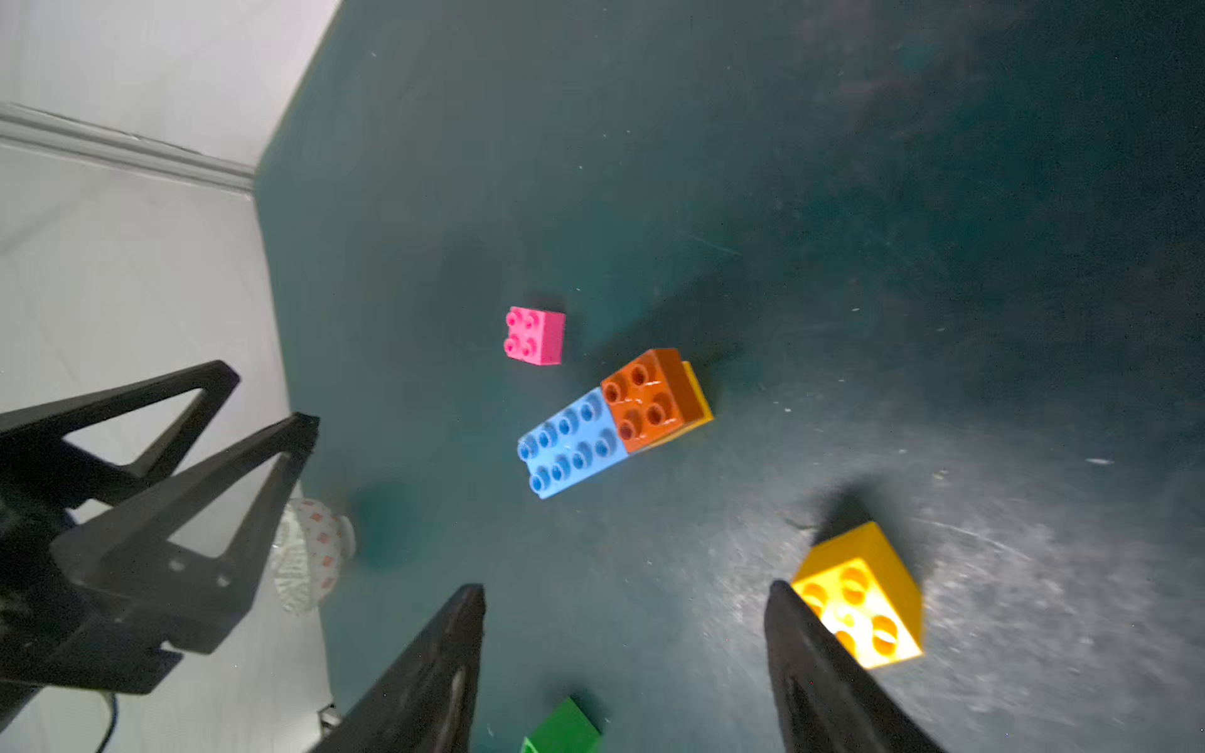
Input: Going to the long blue brick at (571, 448) after the yellow lego brick at (855, 584), would the gripper head right or left?
Output: left
Input: Which of the yellow lego brick at (855, 584) or the pink brick at (537, 327) could a straight wire from the camera reach using the shorter length?
Output: the yellow lego brick
Input: In a left-right mirrored copy of the photo, which side of the yellow lego brick at (855, 584) is the long blue brick at (571, 448) on, left or right?
Output: right
Input: If the pink brick at (537, 327) and the yellow lego brick at (855, 584) were towed in a line straight toward the camera, would the yellow lego brick at (855, 584) be in front?
Output: yes
